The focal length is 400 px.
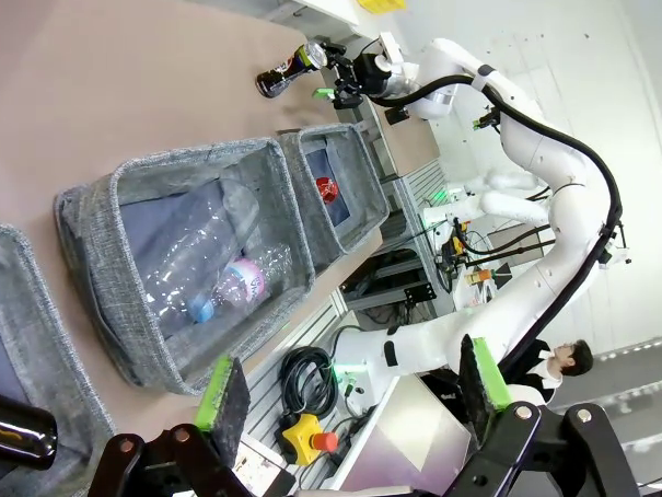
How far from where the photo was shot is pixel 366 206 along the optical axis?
893 millimetres

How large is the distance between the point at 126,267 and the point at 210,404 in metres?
0.22

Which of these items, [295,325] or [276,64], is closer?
[295,325]

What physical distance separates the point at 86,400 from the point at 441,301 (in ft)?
6.12

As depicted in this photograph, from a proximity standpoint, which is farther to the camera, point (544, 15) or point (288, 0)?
point (544, 15)

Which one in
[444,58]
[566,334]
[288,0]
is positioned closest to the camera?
[444,58]

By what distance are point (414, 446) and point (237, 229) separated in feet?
2.52

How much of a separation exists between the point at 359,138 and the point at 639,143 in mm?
3008

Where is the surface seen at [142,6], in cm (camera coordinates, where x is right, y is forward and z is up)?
(-28.9, 48.1, 37.1)

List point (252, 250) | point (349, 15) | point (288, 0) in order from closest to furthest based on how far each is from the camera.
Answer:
1. point (252, 250)
2. point (288, 0)
3. point (349, 15)

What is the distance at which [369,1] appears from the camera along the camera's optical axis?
1.80m

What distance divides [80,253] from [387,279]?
214.6 cm

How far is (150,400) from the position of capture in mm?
379

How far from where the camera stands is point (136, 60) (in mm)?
459

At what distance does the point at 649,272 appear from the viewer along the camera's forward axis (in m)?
2.74

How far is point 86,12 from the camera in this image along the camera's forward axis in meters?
0.39

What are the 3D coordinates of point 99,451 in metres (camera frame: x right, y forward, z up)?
(-0.207, 0.279, -0.180)

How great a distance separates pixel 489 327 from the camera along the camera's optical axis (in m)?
0.69

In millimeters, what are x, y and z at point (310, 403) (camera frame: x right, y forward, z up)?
(-44, 792, -325)

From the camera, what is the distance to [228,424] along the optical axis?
113mm

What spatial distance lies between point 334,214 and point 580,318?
341.5 centimetres

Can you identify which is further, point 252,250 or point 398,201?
point 398,201

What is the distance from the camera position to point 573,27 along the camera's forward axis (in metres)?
2.41
